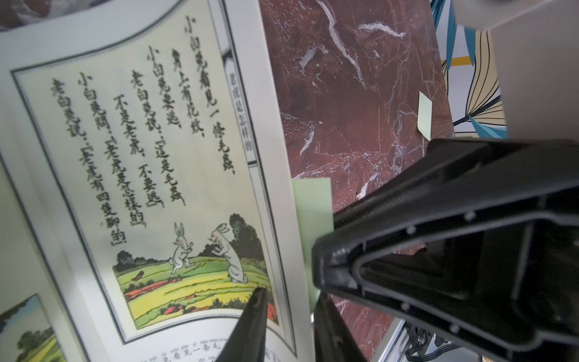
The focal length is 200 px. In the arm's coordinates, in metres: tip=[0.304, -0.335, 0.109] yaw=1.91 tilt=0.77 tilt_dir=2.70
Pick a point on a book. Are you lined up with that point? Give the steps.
Book: pixel (149, 219)
Spot straight below the gripper: (288, 294)
Gap right in the image ~ -0.055 m
Gap up in the image ~ 0.032 m
Image right, in the arm's axes = (cos(yaw), sin(yaw)) = (cos(1.91), sin(1.91)) = (-0.333, 0.943)
Image up, in the arm's axes = (-sin(yaw), cos(yaw)) = (-0.943, -0.333)
Move = gap right * image right + gap up * image up = -0.055 * (-0.333, 0.943) + 0.032 * (-0.943, -0.333) = (-0.012, -0.063) m
Goal = tip + move = (0.304, -0.335) + (-0.012, -0.063) = (0.292, -0.398) m
Length of the move = sqrt((-0.012)**2 + (-0.063)**2) = 0.064 m
Lined up (within 0.02 m)? 0.064 >= 0.02, so no
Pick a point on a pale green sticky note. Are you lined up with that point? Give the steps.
Pale green sticky note: pixel (425, 103)
Spot straight below the gripper: (288, 294)
Gap right in the image ~ 0.361 m
Gap up in the image ~ 0.197 m
Image right, in the arm's axes = (cos(yaw), sin(yaw)) = (cos(1.91), sin(1.91)) = (-0.333, 0.943)
Image up, in the arm's axes = (-sin(yaw), cos(yaw)) = (-0.943, -0.333)
Move = gap right * image right + gap up * image up = 0.361 * (-0.333, 0.943) + 0.197 * (-0.943, -0.333) = (-0.306, 0.275) m
Goal = tip + move = (0.304, -0.335) + (-0.306, 0.275) = (-0.002, -0.060) m
Length of the move = sqrt((-0.306)**2 + 0.275**2) = 0.411 m
Lined up (within 0.02 m)? 0.411 >= 0.02, so no
